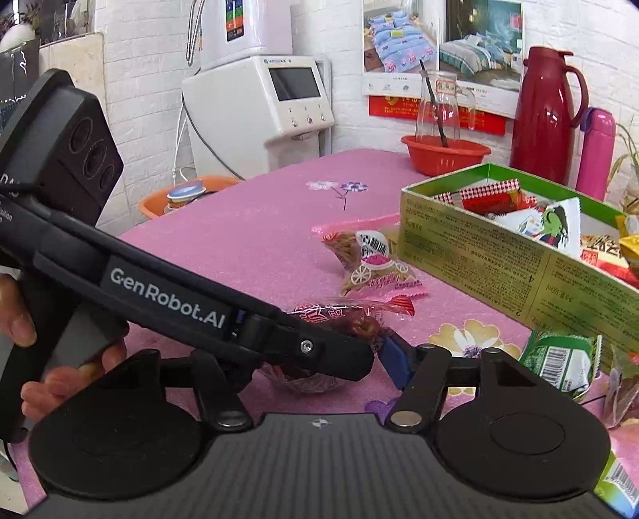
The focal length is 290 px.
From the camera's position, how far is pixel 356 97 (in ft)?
2.35

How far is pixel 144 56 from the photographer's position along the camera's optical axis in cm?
69.6

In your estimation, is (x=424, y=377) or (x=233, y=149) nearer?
(x=424, y=377)

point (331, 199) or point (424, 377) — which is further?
point (331, 199)

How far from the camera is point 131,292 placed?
6.5 centimetres

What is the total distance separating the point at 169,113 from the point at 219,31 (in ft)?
1.22

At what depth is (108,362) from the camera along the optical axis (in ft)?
0.34

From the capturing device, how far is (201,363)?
0.08 metres

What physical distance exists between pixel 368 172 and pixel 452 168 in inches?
6.28

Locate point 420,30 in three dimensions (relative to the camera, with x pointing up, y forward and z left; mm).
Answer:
(523, 507, -229)

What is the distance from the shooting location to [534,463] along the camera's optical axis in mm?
33

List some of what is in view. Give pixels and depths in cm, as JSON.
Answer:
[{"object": "green packet", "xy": [559, 363], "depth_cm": 12.1}]

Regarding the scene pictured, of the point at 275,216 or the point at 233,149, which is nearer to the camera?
the point at 275,216

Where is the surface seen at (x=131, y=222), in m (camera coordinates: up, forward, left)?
(0.126, 0.891, 0.663)

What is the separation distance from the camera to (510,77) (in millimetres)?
439

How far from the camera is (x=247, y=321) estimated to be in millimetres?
79

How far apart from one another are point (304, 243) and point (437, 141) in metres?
0.39

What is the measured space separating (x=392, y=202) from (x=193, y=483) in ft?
1.34
